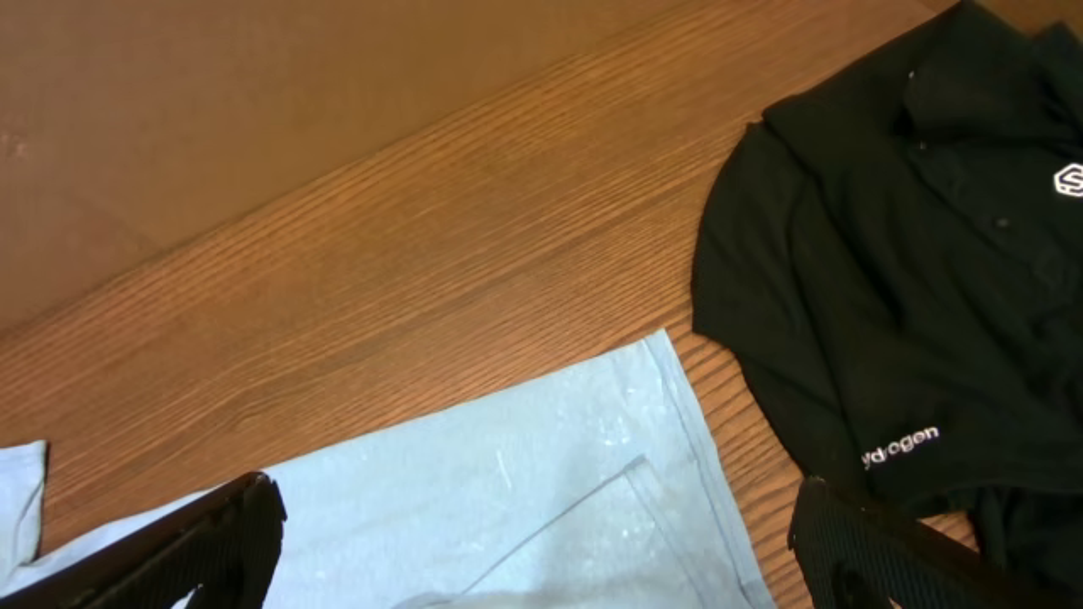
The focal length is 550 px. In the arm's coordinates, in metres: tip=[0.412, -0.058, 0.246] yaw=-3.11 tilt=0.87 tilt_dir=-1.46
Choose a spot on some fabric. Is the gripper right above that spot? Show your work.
Fabric: pixel (538, 498)
Spot straight below the gripper: (577, 542)
Gap right in the image ≈ -0.023 m
Gap up in the image ≈ 0.025 m
Image right, in the arm's axes = (cos(yaw), sin(yaw)) = (cos(-3.11), sin(-3.11)) = (-1.000, -0.032)
Image up, in the arm's axes = (-sin(yaw), cos(yaw)) = (0.032, -1.000)
Move = gap right * image right + gap up * image up = -0.023 * (-1.000, -0.032) + 0.025 * (0.032, -1.000) = (0.024, -0.024) m
Target = tip + move = (0.412, -0.058) + (0.024, -0.024) = (0.436, -0.082) m
Distance to move = sqrt(0.024^2 + (-0.024)^2) = 0.034 m
Lined up (within 0.02 m)? 0.034 >= 0.02, so no
